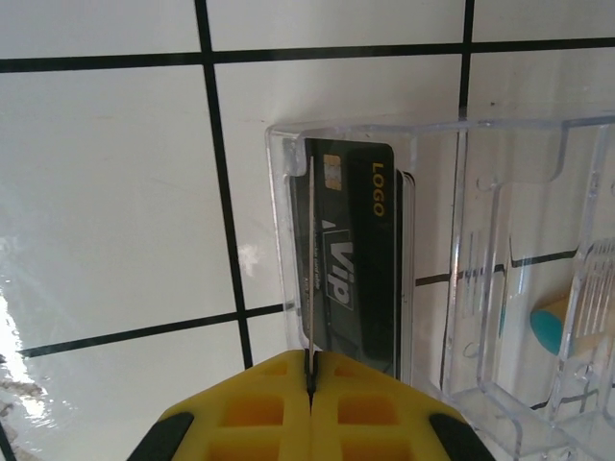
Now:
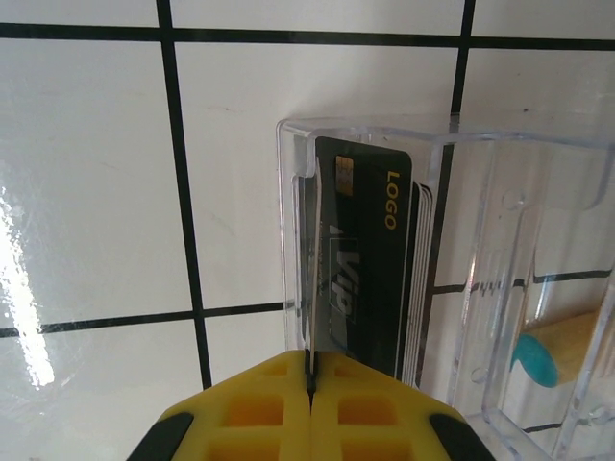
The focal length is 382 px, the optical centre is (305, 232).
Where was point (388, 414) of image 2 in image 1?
on the gripper
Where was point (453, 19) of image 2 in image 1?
[455, 29]
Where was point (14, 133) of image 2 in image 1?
[71, 157]
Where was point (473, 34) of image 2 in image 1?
[473, 40]
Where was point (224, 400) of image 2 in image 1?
on the gripper
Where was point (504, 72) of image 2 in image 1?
[502, 72]
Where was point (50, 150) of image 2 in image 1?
[103, 169]
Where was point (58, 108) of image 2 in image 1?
[110, 130]
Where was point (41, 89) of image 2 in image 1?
[96, 114]
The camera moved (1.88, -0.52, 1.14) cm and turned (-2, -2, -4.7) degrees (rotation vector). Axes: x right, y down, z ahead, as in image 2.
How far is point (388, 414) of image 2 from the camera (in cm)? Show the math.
Same point in image 1: it moves with the camera, so can't triangulate
Depth by eye ≈ 6.9 cm
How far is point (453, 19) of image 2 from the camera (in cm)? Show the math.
Same point in image 1: (455, 29)
Lens distortion: small
Corrected for the turn = (455, 29) rotated by (2, 2, 4.7) degrees = (491, 22)
Shift in x = 491 − 453 = 38 px
Pixels from centre = 491 − 305 = 186 px
Depth = (focal length × move right − pixels from centre × move ahead) / shift = (382 × 1.88 − 186 × 1.14) / 38 = (718.16 − 212.04) / 38 = 506.12 / 38 = 13.3 cm
